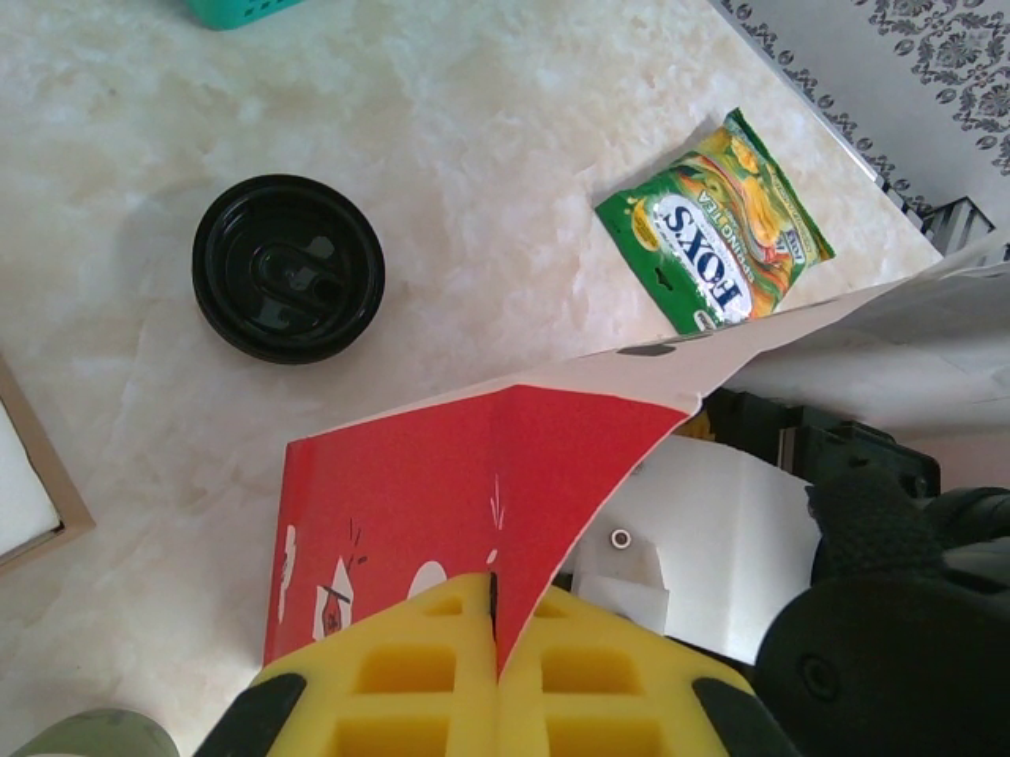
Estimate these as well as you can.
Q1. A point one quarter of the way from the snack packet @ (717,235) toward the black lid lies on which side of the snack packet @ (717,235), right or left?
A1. left

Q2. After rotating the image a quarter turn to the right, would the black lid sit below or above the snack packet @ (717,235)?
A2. above

